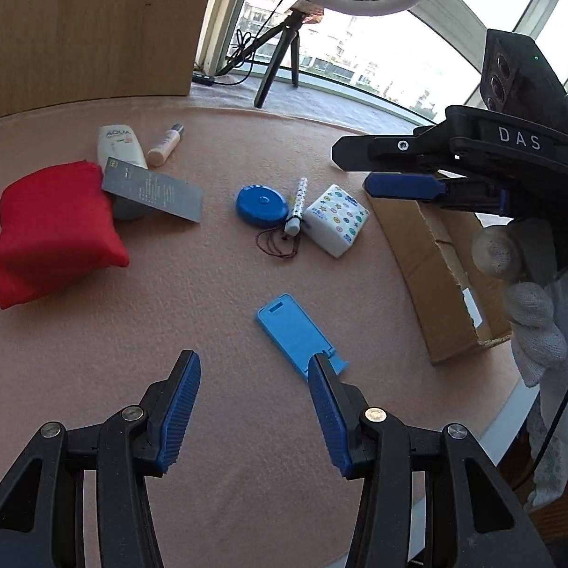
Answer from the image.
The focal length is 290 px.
Quick one: is the blue round tape measure at pixel (x=261, y=207) under 69 mm wide? Return a boolean.
true

need distance the blue round tape measure at pixel (x=261, y=207) to the cardboard box at pixel (x=456, y=302)
Measure in mm.
about 209 mm

